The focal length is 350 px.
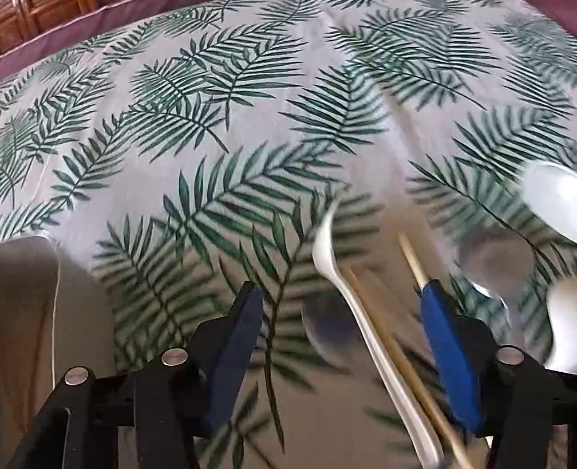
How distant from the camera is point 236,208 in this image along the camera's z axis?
0.213 meters

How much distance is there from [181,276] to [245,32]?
0.925 feet

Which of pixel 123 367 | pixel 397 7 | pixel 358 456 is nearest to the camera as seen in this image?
pixel 358 456

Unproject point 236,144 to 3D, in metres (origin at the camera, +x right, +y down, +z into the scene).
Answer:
(-0.038, -0.063, 0.243)

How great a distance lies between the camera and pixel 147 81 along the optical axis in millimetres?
308

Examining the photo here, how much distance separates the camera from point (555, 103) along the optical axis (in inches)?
9.46

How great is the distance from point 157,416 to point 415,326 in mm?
136

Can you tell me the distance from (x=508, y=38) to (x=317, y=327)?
15.31 inches

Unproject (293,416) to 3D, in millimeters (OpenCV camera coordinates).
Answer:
(0, 85, 148)

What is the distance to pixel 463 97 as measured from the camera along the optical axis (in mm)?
250

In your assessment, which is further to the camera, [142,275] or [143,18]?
[143,18]

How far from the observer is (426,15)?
1.115ft

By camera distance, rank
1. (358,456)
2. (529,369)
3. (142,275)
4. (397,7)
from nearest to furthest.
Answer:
(529,369), (358,456), (142,275), (397,7)

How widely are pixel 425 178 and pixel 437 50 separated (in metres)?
0.179

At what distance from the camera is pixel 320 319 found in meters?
0.172

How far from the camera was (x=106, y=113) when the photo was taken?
288mm

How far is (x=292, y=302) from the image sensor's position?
0.178 meters

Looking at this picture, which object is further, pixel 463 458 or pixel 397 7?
pixel 397 7

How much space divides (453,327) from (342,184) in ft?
0.461

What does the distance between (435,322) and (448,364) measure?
17mm

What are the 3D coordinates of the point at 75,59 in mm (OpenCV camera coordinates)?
(-304, -224, 374)

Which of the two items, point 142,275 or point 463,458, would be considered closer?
point 463,458

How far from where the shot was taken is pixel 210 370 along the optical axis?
0.080 meters
